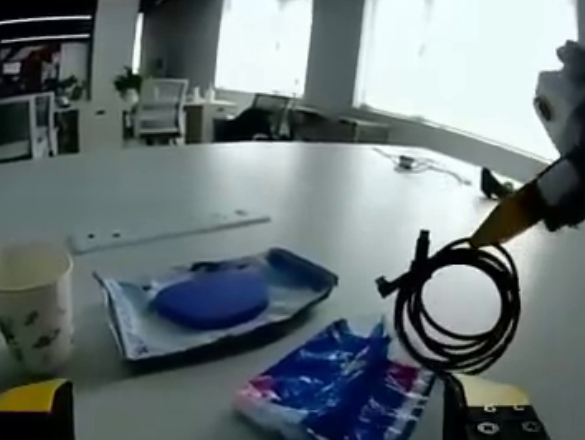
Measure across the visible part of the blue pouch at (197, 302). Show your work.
Physical span ≈ 10.6 cm
Endpoints: (157, 311), (268, 289)
Span in pixels = √((268 − 157)² + (311 − 289)²) = 113 px
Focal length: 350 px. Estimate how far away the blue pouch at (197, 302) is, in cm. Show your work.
Depth = focal length × physical span ÷ span in pixels = 350 × 10.6 ÷ 113 = 32.8 cm
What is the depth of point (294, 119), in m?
2.75
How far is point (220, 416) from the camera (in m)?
0.21
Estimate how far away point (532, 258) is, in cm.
49.9
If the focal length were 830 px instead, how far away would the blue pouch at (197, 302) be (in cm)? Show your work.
Depth = focal length × physical span ÷ span in pixels = 830 × 10.6 ÷ 113 = 77.9 cm
